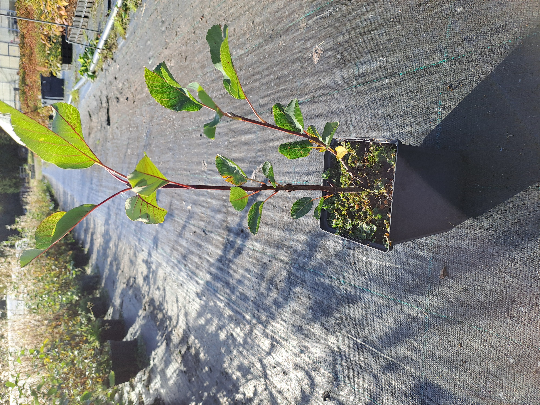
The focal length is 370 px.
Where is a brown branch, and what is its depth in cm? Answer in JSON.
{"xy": [278, 188], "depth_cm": 34.8}
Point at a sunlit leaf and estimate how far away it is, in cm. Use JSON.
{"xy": [57, 231], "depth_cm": 27.2}
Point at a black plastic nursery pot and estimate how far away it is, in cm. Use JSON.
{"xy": [416, 194], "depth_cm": 36.9}
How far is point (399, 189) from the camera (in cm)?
35.3
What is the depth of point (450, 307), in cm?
42.3
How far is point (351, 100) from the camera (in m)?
0.516
